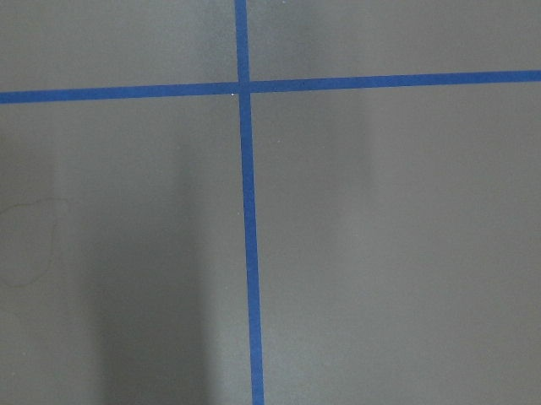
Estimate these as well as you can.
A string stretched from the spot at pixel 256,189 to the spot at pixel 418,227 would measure 0.144 m.
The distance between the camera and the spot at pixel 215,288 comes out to 0.333 m.
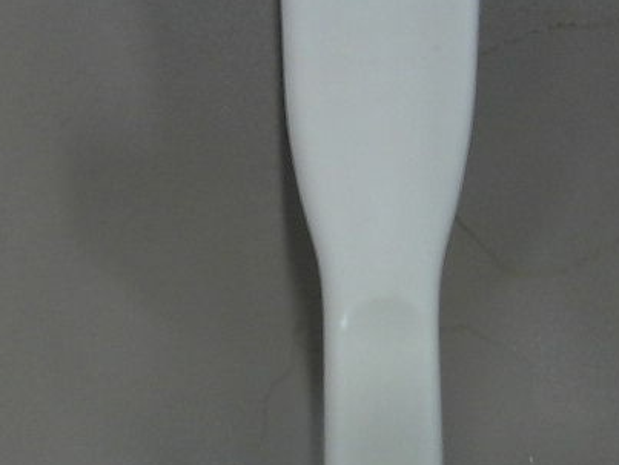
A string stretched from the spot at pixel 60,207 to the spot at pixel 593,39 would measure 0.156 m.
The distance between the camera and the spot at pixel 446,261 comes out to 0.202 m.
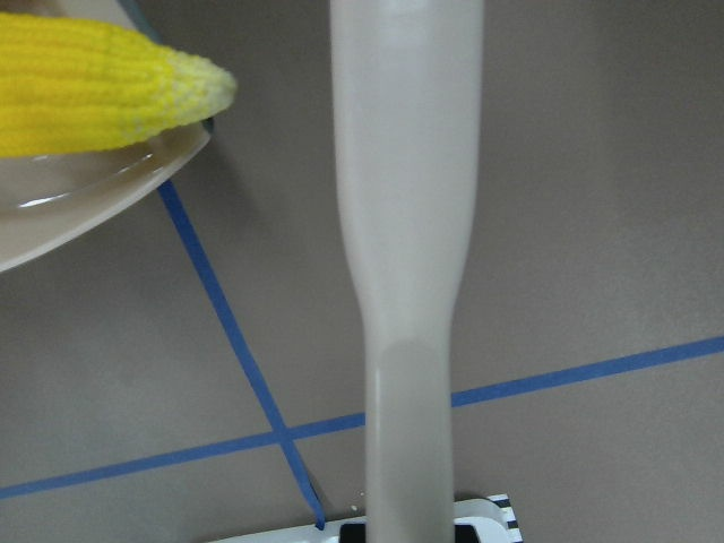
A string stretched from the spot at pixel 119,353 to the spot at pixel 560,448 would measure 0.290 m.
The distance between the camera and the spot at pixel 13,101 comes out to 0.171 m.
